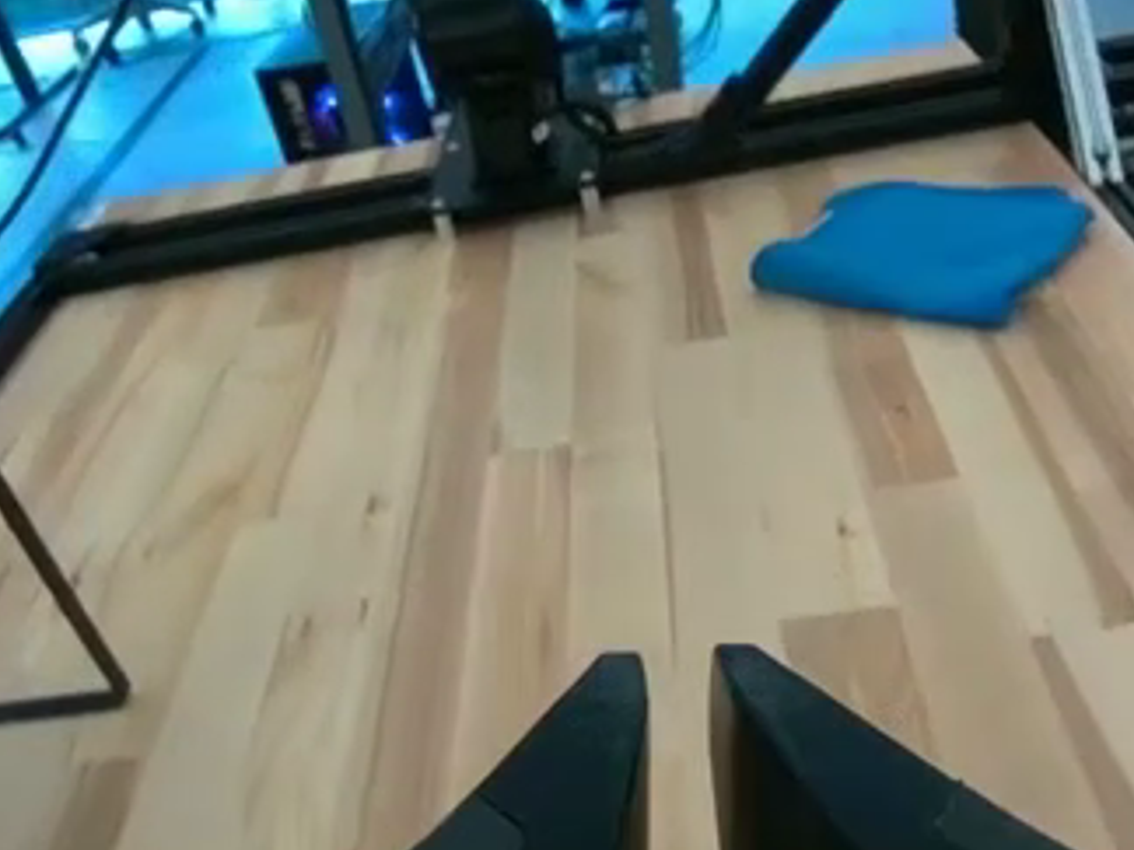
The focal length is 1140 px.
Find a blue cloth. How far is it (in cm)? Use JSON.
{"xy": [929, 250], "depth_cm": 66.3}
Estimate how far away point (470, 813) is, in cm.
7.1
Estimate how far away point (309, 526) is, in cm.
58.9
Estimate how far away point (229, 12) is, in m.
4.932
